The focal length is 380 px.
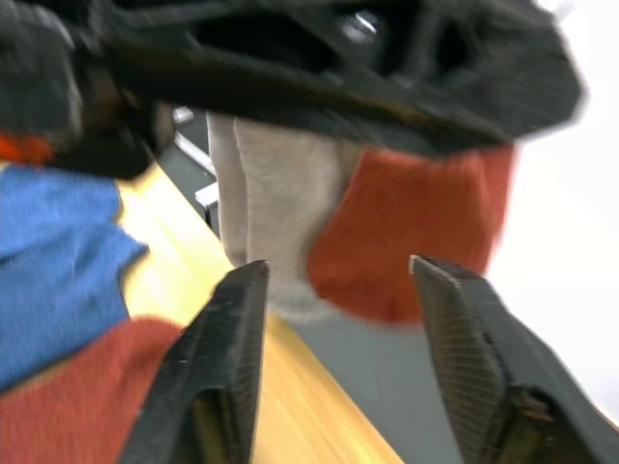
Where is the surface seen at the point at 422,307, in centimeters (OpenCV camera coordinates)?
(2.8, 2.0, 9.7)

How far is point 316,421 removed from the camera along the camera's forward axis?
237 mm

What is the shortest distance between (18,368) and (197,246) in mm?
142

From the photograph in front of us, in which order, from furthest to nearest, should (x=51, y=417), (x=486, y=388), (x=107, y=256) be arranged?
1. (x=107, y=256)
2. (x=51, y=417)
3. (x=486, y=388)

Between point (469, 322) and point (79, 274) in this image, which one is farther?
point (79, 274)

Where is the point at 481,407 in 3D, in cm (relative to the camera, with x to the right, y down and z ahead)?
(2.9, 3.0, 6.3)

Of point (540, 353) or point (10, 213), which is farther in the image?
point (10, 213)

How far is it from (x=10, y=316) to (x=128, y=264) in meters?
0.079

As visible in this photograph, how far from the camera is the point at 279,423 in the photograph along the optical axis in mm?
232

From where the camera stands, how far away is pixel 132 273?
29.0 cm

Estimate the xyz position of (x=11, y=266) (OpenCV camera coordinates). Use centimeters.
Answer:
(-21.6, 2.6, 26.7)

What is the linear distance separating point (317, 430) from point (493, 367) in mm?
202

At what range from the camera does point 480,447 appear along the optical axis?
65 millimetres

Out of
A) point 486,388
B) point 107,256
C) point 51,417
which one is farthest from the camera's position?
point 107,256

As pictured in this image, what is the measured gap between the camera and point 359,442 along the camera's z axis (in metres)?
0.232

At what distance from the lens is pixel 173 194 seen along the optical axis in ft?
1.142

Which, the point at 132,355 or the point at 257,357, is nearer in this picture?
the point at 257,357

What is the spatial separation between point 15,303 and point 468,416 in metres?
0.290

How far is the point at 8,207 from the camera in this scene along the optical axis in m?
0.303

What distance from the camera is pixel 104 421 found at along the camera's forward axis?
0.211m

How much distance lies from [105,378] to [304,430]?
12.5 centimetres

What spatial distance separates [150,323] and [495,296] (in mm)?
234

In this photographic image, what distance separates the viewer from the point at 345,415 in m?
0.243
